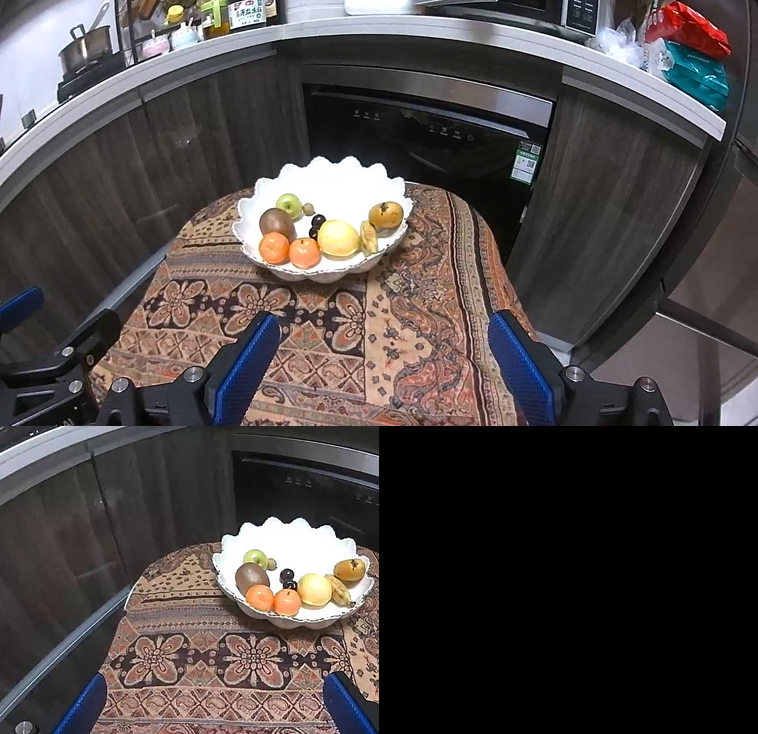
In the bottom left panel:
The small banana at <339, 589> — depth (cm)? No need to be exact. Roughly 38cm.
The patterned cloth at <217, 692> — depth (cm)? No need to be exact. Roughly 33cm.
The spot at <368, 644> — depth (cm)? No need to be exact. Roughly 34cm.
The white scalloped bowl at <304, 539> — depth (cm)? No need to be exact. Roughly 51cm.
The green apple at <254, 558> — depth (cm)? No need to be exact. Roughly 47cm.
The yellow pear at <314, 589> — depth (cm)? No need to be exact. Roughly 38cm.
